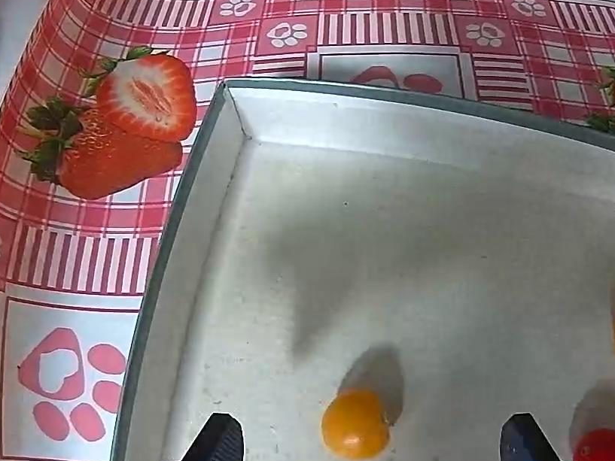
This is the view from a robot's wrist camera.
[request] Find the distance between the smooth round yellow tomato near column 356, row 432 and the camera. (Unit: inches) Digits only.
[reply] 5.3
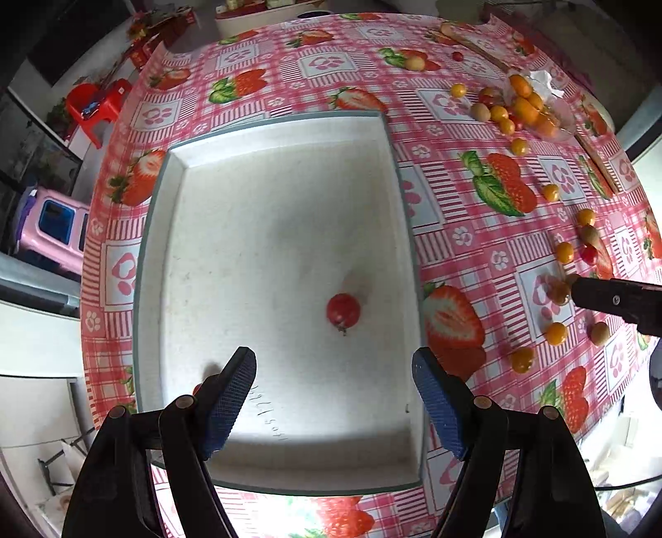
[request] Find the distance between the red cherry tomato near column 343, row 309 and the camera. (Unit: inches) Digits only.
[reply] 6.5
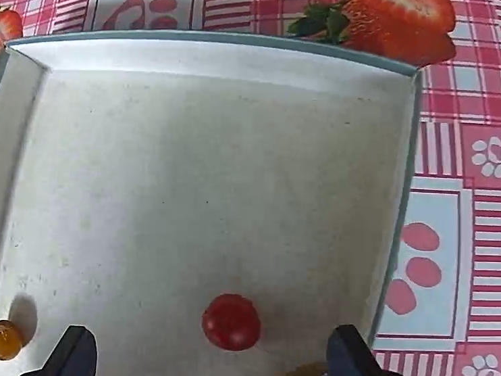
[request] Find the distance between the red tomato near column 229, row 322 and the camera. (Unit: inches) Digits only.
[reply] 6.2
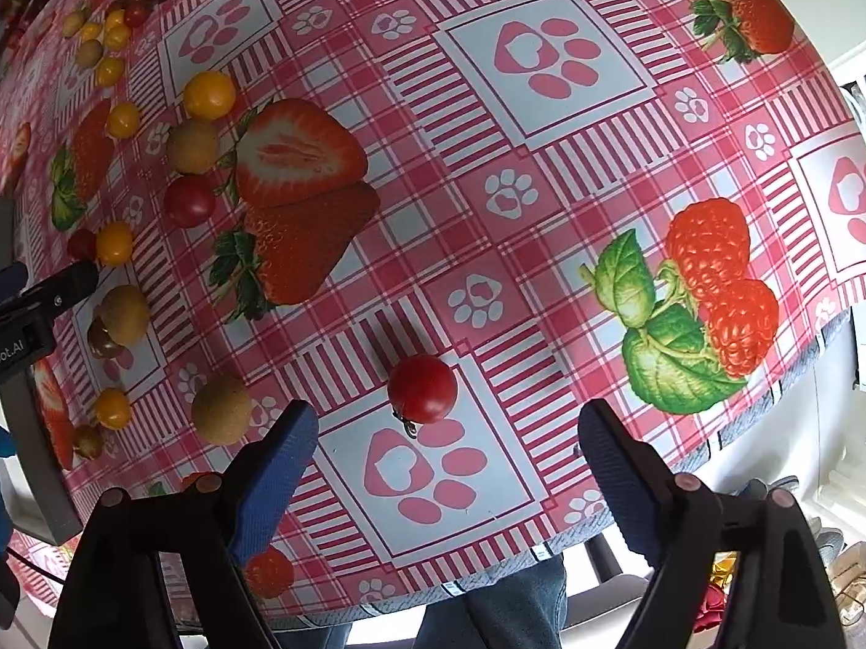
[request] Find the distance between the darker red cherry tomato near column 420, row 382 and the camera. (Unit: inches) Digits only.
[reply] 4.6
